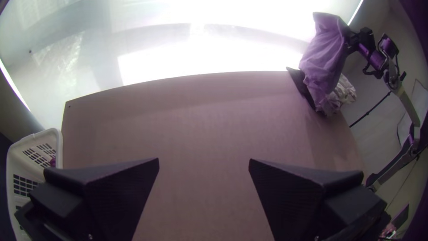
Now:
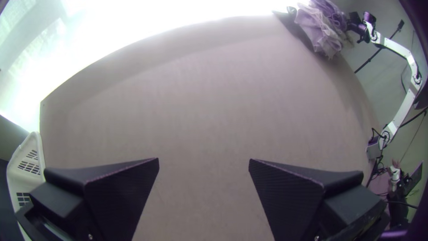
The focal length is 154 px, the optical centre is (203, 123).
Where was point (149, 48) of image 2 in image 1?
[183, 87]
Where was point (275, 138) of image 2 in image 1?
hidden
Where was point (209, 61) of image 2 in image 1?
[231, 110]
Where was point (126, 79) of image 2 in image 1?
[161, 110]
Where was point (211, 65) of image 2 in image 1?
[232, 114]
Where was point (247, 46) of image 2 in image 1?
[262, 101]
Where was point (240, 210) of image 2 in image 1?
[239, 231]
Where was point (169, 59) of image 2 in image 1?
[199, 101]
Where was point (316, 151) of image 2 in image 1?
hidden
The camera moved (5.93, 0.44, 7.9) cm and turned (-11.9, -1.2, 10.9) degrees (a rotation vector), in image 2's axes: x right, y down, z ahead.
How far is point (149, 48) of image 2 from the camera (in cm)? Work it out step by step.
Same point in image 1: (183, 87)
Lens distortion: too large to triangulate
Depth by eye ≈ 34.3 cm
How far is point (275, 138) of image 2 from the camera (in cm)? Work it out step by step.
Same point in image 1: hidden, so can't triangulate
Depth by eye ≈ 29.3 cm
